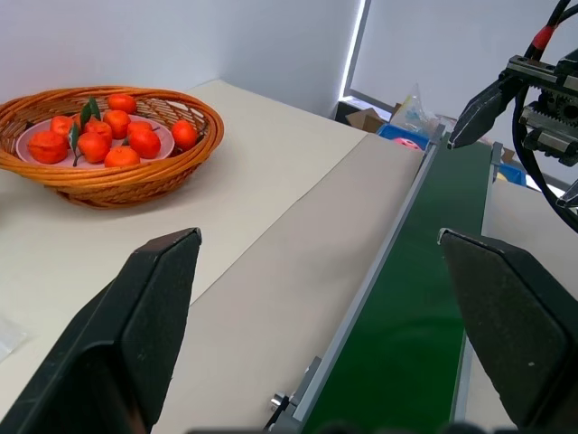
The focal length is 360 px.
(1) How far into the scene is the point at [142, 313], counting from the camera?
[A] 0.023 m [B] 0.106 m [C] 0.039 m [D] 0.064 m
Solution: [D]
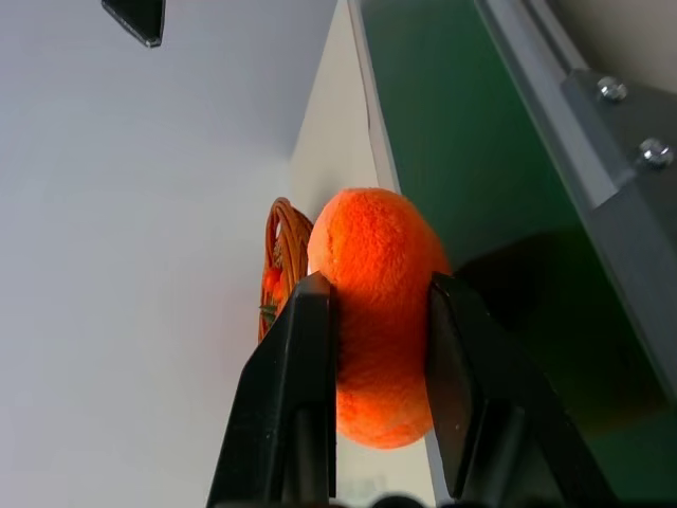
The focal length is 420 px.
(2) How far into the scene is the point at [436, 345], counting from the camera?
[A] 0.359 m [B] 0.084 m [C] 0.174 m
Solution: [B]
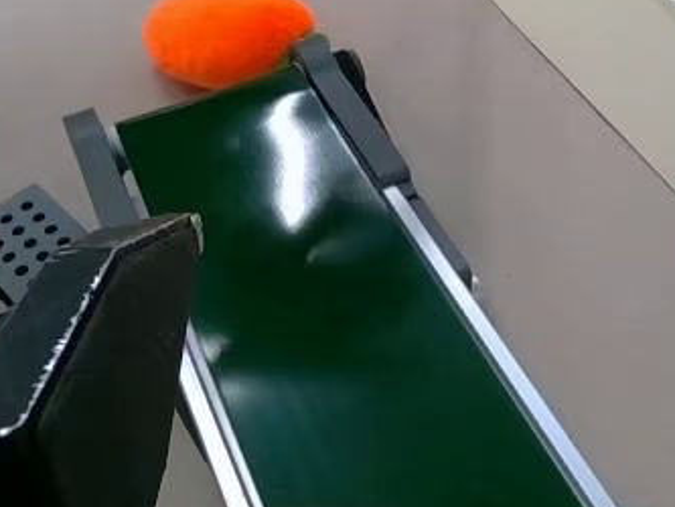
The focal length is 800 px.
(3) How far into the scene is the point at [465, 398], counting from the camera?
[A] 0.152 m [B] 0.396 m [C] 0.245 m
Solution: [C]
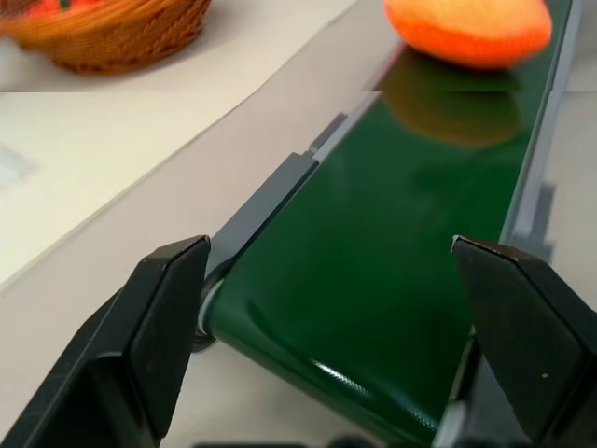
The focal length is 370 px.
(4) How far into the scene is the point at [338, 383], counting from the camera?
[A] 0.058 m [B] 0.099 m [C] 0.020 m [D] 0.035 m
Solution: [B]
